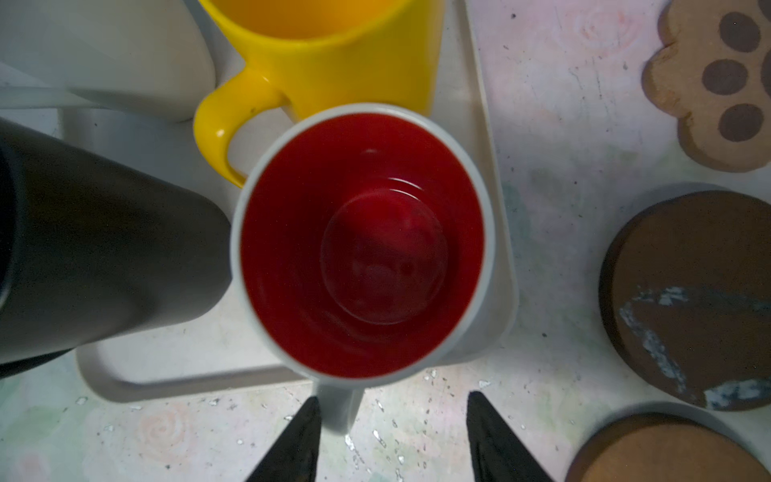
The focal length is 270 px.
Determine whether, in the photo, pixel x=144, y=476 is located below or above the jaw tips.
below
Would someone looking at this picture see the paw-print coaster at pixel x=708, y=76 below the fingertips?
no
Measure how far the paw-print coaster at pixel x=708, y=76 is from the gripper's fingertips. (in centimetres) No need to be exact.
24 cm
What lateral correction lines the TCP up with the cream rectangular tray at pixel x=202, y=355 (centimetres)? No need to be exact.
12 cm to the left
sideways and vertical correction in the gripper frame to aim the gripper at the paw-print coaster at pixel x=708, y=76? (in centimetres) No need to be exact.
18 cm to the right; 10 cm up
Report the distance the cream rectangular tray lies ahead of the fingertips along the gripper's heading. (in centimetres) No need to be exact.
7 cm
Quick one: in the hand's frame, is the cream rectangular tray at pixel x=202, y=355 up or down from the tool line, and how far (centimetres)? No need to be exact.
5 cm down
